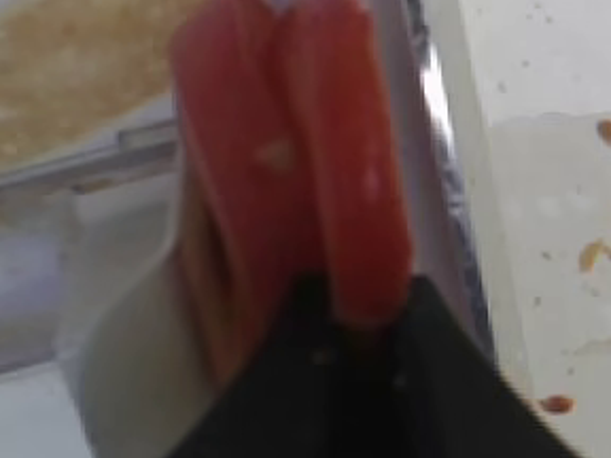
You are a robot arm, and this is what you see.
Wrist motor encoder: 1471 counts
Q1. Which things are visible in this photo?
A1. Red slices, a tan item, gripper fingers, and a stained surface

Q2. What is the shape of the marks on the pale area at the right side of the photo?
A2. They are small, irregular spots.

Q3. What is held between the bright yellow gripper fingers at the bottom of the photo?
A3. The fingers are black, not yellow; they are at the red pieces.

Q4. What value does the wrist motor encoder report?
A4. 1471 counts

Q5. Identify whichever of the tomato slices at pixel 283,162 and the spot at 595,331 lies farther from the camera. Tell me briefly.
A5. the spot at 595,331

